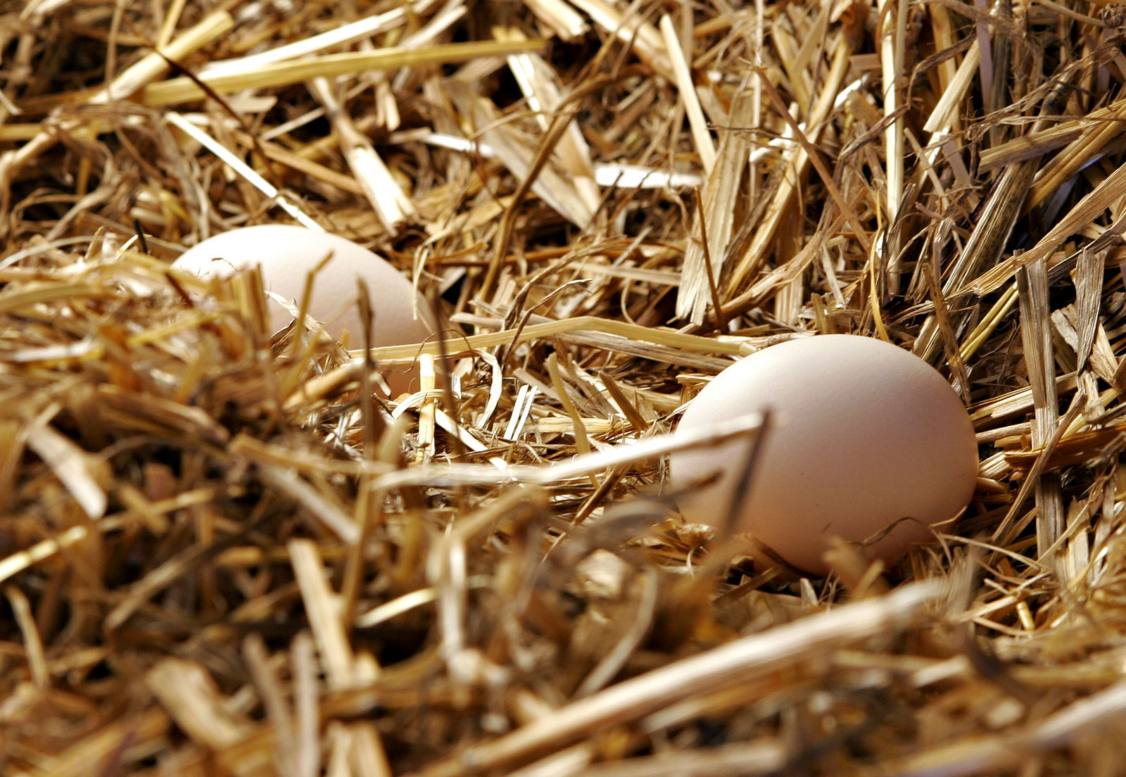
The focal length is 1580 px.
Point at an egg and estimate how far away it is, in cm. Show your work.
Pixel: (831, 450)
Edges: (671, 456), (975, 445)
Size in pixels = sqrt((975 - 671)^2 + (456 - 445)^2) = 304 px
Physical size ≈ 5.3 cm
Depth = focal length * physical size / size in pixels = 1580 * 5.3 / 304 = 27.5 cm
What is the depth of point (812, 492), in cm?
27.3
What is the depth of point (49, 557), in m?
0.218
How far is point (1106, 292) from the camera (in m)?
0.313
